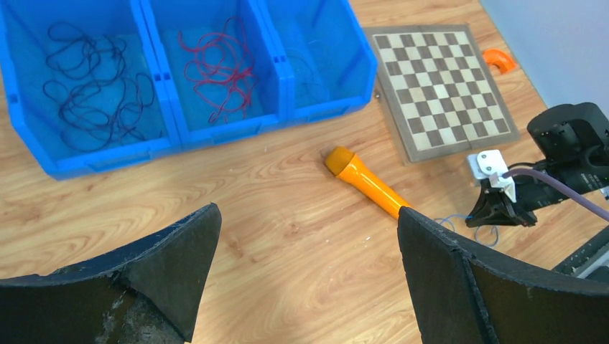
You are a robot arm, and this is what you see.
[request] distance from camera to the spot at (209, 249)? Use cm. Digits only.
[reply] 13.4
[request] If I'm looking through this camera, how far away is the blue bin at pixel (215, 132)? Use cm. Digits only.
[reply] 43.0
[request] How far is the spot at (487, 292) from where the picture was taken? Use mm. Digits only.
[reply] 75
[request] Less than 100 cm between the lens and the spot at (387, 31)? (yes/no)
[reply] yes
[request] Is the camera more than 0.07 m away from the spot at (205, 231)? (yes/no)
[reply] yes
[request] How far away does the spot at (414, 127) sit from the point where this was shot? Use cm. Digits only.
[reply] 57.0
